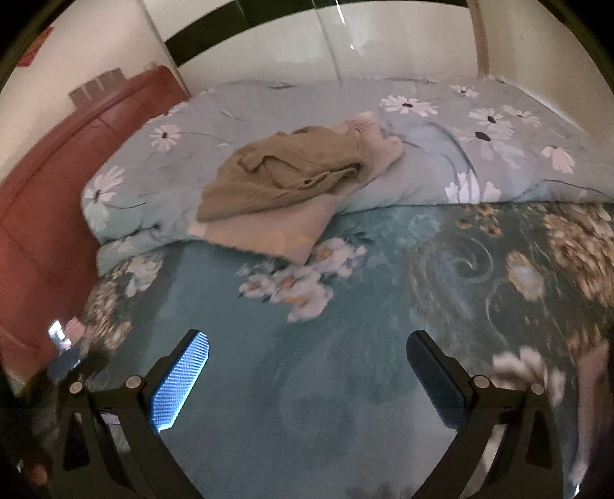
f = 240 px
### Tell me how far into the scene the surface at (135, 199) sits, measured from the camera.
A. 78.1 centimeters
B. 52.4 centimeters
B

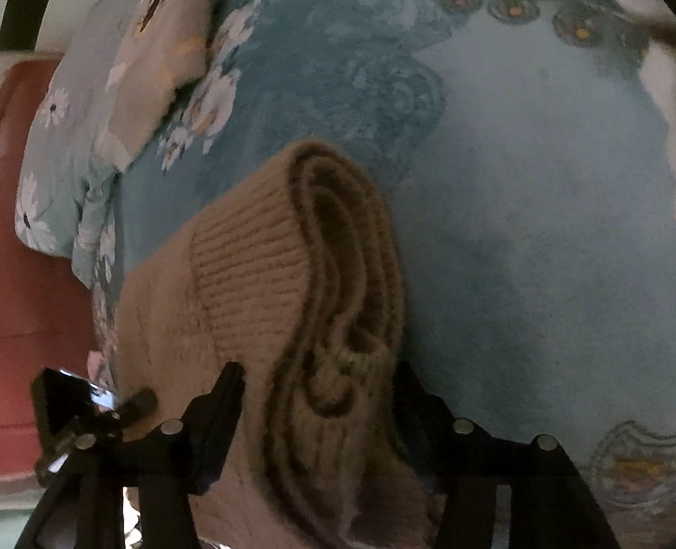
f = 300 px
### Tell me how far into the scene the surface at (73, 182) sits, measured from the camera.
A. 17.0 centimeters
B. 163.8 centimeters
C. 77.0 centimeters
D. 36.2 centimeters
D

